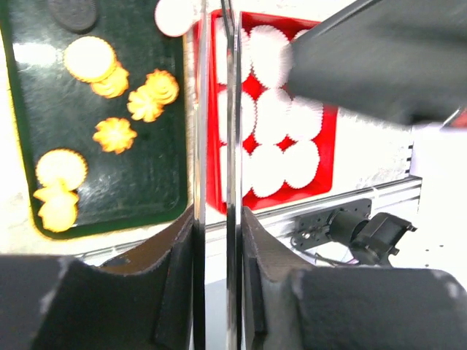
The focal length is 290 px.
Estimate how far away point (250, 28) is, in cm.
37.7
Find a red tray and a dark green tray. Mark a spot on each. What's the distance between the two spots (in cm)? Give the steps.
Red tray: at (290, 25), depth ~ 38.6 cm
Dark green tray: at (135, 187), depth ~ 36.8 cm
Offset in the image plane ~ 30.0 cm
Depth offset = 38.6 - 36.8 = 1.8 cm
Total distance = sqrt(offset in the image plane**2 + depth offset**2) = sqrt(30.0**2 + 1.8**2) = 30.1 cm
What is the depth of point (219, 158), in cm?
35.6
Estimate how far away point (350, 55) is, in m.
0.104
